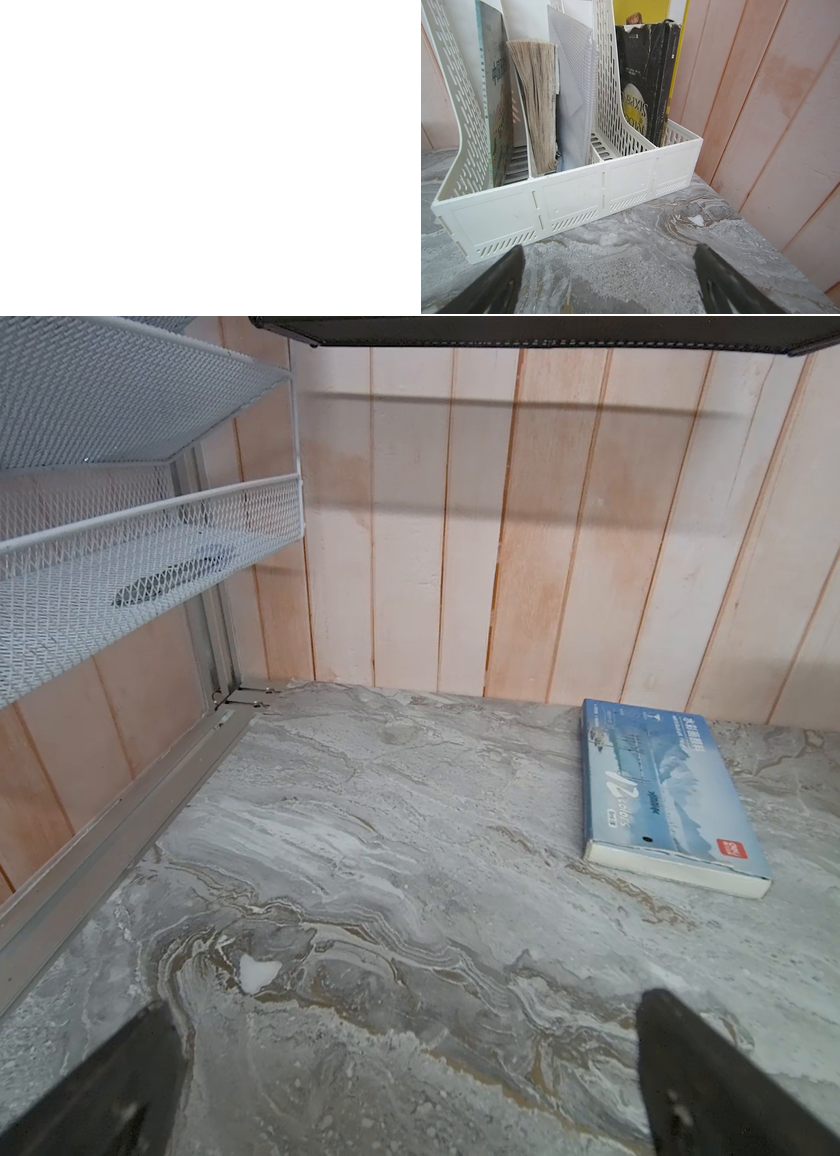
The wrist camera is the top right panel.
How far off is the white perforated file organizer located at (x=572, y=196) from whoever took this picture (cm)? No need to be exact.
20 cm
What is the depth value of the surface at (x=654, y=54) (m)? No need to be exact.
0.23 m
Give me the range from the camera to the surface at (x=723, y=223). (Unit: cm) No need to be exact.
27 cm
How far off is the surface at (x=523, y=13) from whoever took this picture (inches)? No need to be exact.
11 in
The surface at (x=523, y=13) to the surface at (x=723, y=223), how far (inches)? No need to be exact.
17 in
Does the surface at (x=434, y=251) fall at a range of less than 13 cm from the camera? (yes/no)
No
